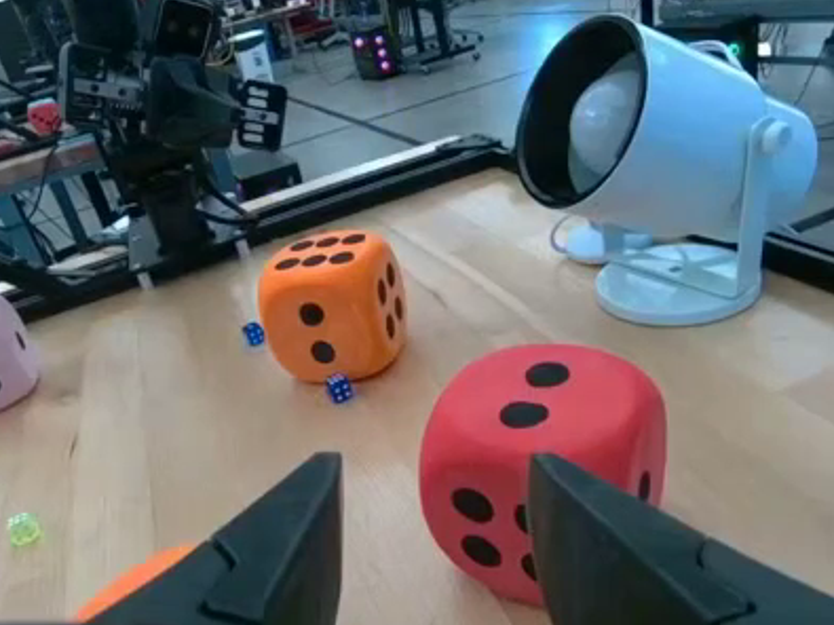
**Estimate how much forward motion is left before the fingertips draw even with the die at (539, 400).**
14.6 cm

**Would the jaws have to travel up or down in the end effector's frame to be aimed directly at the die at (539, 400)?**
down

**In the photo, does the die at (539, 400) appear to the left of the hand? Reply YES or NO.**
NO

